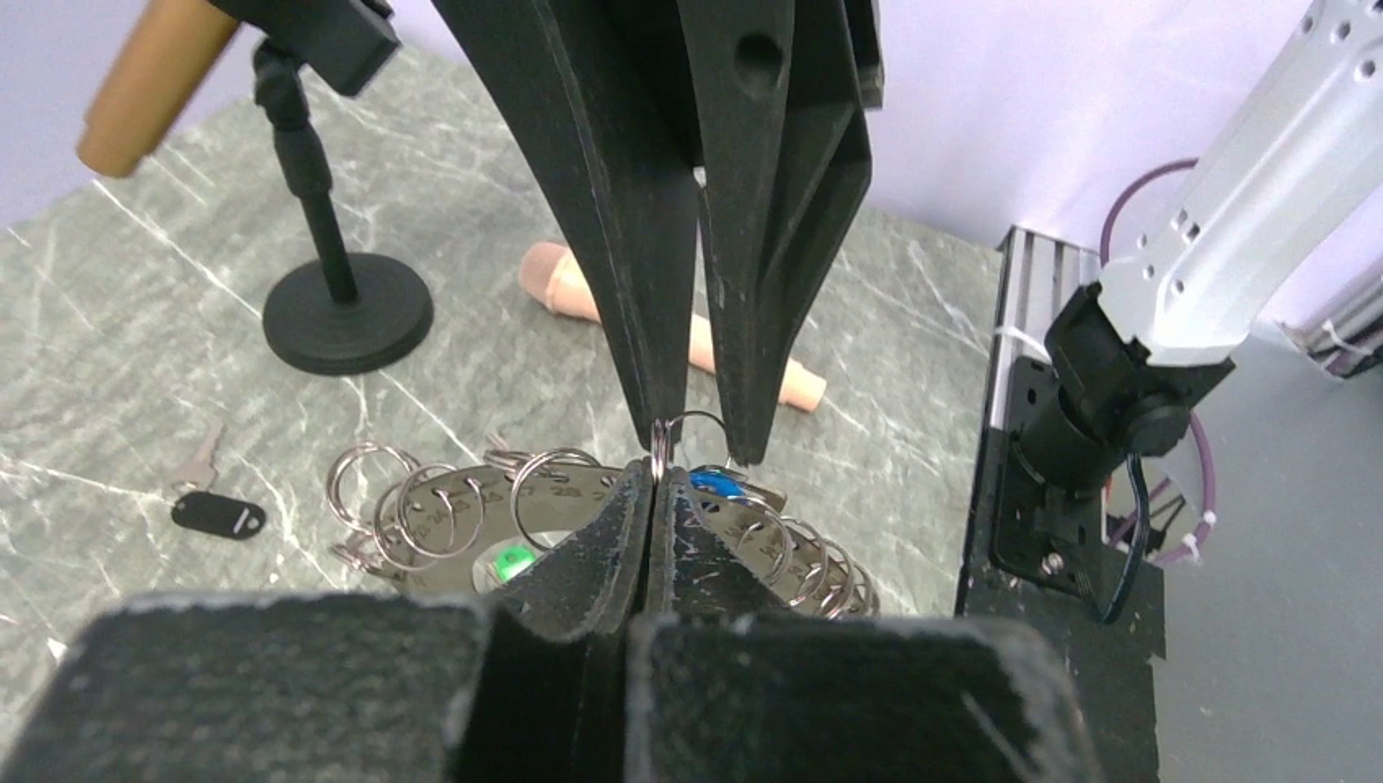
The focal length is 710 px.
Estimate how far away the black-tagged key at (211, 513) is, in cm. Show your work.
Actual size: about 5.0 cm
Edges: (174, 505), (263, 526)
Size in pixels = sqrt((263 - 174)^2 + (526 - 505)^2) = 91 px
Distance from the camera = focal length * actual size / size in pixels = 710 * 5.0 / 91 = 39.0 cm
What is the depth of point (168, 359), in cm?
45.4
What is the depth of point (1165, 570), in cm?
46.1
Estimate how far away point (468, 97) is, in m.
0.70
